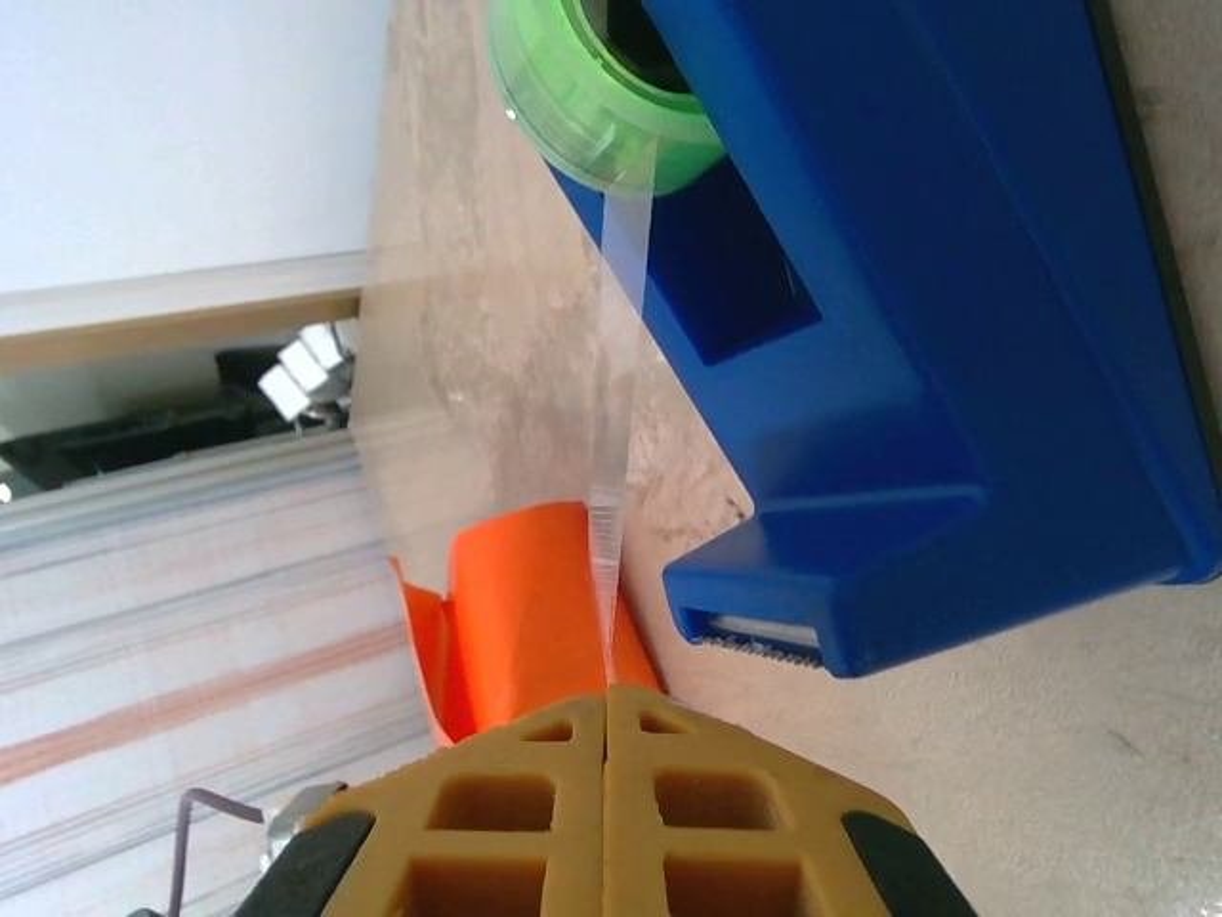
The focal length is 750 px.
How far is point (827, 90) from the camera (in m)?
0.087
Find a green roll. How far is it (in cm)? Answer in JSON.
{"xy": [592, 85], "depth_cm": 9.3}
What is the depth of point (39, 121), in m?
0.443
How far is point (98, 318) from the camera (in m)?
0.637
